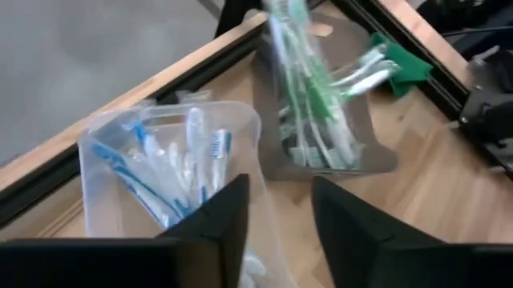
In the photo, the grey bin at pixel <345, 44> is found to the right of the gripper.
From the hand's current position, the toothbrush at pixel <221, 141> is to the left.
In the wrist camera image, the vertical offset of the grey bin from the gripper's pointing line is 6.5 centimetres up.
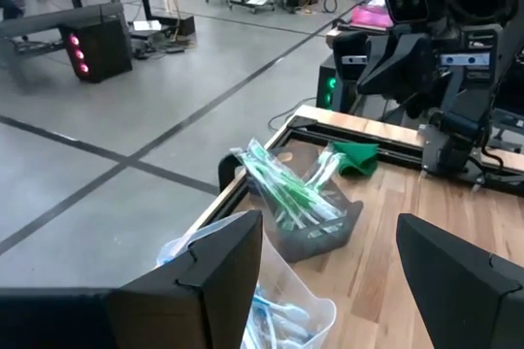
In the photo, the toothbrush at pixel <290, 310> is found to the left of the gripper.
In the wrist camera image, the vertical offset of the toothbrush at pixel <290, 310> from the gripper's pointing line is 22.5 centimetres down.
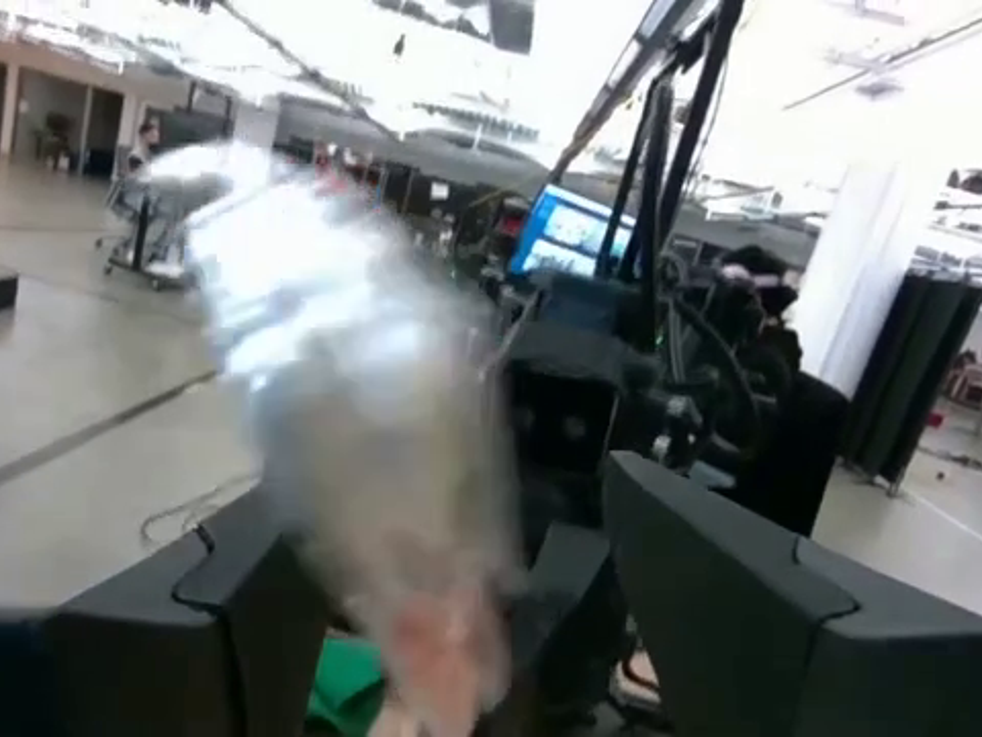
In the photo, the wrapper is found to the left of the gripper.
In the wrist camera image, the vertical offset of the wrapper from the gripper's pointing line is 1.8 centimetres up.
